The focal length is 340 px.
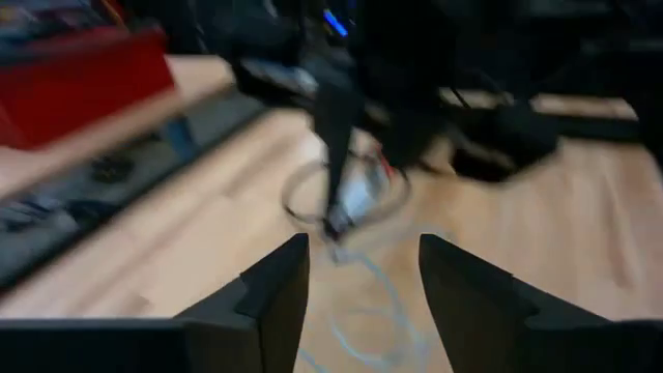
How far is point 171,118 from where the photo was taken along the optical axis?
1.118 m

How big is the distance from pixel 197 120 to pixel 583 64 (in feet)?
4.960

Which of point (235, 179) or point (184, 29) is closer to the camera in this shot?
point (235, 179)

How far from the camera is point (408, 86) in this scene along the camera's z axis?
0.179m

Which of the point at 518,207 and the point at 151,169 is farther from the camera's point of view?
the point at 151,169

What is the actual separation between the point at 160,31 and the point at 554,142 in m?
1.315

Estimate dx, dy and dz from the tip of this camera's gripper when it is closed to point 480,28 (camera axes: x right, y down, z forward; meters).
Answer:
(0.052, -0.088, 0.032)

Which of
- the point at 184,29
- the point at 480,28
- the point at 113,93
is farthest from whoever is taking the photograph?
the point at 184,29

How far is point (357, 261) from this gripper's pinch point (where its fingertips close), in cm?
30.2

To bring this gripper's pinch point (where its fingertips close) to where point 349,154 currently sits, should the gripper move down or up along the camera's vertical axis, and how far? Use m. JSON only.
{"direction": "up", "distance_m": 0.037}

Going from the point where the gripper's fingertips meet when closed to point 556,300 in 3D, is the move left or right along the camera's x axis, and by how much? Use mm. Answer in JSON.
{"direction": "right", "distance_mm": 33}

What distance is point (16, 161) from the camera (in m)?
0.888

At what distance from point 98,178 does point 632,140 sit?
2.902 meters

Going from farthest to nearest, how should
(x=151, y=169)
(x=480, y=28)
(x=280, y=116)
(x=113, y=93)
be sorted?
(x=151, y=169), (x=113, y=93), (x=280, y=116), (x=480, y=28)

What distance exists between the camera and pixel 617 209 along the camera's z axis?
428 mm

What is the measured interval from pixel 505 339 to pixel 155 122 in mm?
1195

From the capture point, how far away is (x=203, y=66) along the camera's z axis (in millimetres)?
1528

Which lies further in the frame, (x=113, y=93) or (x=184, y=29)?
(x=184, y=29)

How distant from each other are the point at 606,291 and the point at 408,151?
1.018ft

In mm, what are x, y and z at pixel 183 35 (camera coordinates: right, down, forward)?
(-1530, -1565, 3383)

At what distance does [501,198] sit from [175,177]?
0.547 metres

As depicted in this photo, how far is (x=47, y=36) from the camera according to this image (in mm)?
2076

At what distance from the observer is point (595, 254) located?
37.4 cm

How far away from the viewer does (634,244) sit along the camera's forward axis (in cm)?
38.0

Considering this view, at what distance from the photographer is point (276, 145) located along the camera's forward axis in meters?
0.679

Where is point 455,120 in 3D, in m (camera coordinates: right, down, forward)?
(0.066, -0.038, 0.184)

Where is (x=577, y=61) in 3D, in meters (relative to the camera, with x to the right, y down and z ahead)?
(0.593, -0.313, 0.810)
